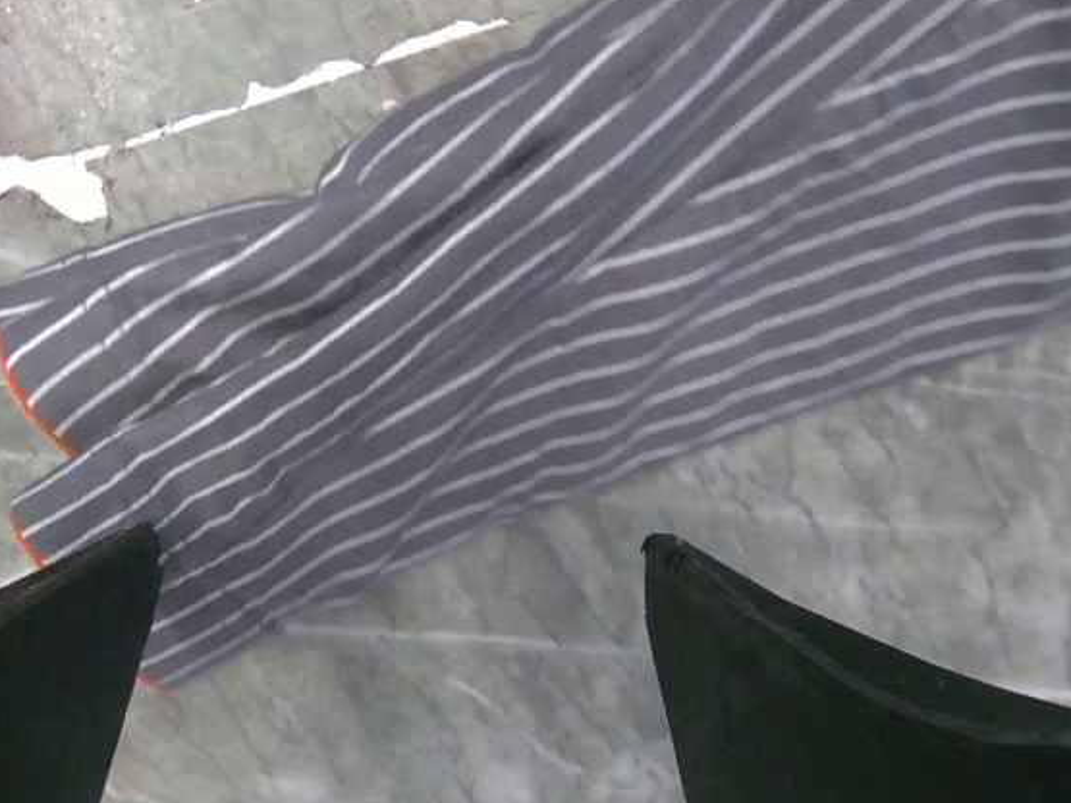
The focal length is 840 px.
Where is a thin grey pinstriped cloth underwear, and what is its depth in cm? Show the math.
Position in the image: (767, 193)
Opposite edges: (534, 37), (696, 448)
Span in pixels = sqrt((696 - 534)^2 + (448 - 37)^2) = 442 px
True span: about 8.9 cm
Distance from the camera = focal length * true span / span in pixels = 840 * 8.9 / 442 = 16.9 cm
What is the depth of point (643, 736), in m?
0.214
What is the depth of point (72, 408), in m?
0.168
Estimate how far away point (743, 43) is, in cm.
14.3
